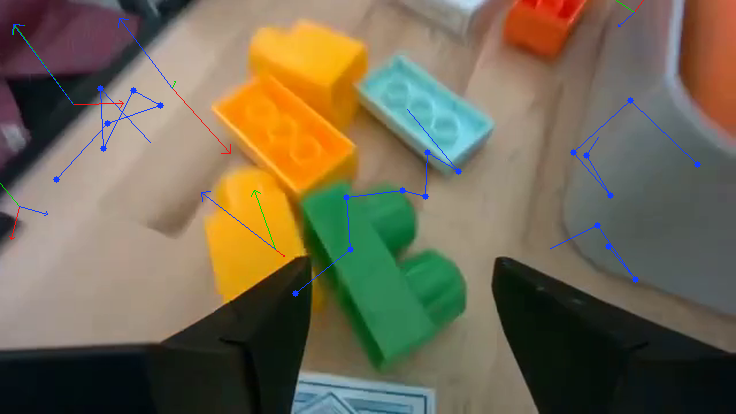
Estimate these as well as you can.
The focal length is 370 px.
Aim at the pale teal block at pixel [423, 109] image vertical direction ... up
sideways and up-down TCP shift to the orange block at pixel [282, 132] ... left: 4.8cm and up: 3.0cm
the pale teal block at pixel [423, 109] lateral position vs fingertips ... right: 1.4cm
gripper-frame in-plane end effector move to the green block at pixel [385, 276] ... left: 0.6cm and down: 0.7cm
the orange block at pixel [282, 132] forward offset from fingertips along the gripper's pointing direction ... 6.4cm
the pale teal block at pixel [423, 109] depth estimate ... 17.5cm
